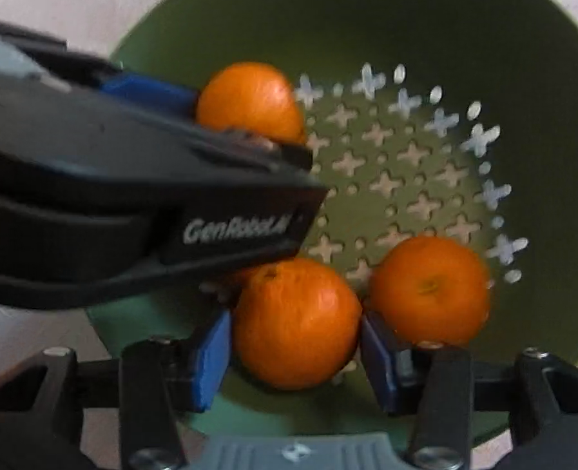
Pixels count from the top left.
### dist the surface at <569, 153> to the surface at <569, 0>? Answer in a sentence.
The Euclidean distance from the surface at <569, 153> to the surface at <569, 0> measures 152mm.

### How far from the surface at <224, 4> is the surface at <188, 189>? Answer in a sentence.
The surface at <188, 189> and the surface at <224, 4> are 153mm apart.

### The surface at <569, 0> is how far from the camera? Answer in a sentence.
The surface at <569, 0> lies at roughly 234mm from the camera.

